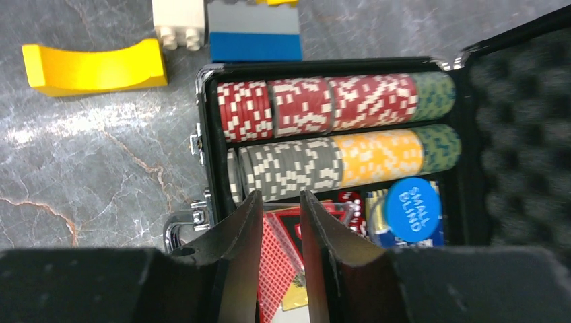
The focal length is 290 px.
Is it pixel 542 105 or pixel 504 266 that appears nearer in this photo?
pixel 504 266

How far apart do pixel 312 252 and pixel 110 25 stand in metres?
0.214

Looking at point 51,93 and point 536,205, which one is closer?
point 51,93

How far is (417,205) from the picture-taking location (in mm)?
225

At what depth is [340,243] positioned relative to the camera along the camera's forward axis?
7.9 cm

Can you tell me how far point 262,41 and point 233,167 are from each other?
0.091 m

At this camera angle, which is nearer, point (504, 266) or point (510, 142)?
point (504, 266)

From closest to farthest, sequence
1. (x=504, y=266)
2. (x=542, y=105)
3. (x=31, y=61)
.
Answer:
(x=504, y=266)
(x=31, y=61)
(x=542, y=105)

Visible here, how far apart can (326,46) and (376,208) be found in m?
0.142

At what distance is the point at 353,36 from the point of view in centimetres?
25.7

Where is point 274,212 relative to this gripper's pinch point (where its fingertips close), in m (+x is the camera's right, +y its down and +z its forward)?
(-0.005, 0.017, 0.047)

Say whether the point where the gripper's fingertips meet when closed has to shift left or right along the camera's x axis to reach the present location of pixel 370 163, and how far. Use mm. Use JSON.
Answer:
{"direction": "right", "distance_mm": 62}

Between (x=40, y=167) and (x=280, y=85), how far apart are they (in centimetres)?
16.8

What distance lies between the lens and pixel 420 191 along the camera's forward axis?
22.5 cm

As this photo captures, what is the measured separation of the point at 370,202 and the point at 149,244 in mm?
167

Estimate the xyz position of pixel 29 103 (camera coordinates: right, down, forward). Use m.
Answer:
(-0.168, -0.039, 0.190)

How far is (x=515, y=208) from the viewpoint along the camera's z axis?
0.726 feet

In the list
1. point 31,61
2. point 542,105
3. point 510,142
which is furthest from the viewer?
point 510,142

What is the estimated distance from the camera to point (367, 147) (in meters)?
0.206

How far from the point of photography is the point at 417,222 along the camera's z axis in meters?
0.224

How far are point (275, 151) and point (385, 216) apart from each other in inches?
3.93

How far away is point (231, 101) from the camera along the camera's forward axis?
180 millimetres

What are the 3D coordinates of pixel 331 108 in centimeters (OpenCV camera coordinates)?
(3.2, -3.7, 19.8)

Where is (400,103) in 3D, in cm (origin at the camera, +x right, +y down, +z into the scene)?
(8.5, -4.4, 21.3)

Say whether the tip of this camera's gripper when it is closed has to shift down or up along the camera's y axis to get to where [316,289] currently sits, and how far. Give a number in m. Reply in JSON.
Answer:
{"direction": "down", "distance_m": 0.019}

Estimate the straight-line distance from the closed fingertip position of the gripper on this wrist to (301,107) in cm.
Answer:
6.9

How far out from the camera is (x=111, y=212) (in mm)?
202
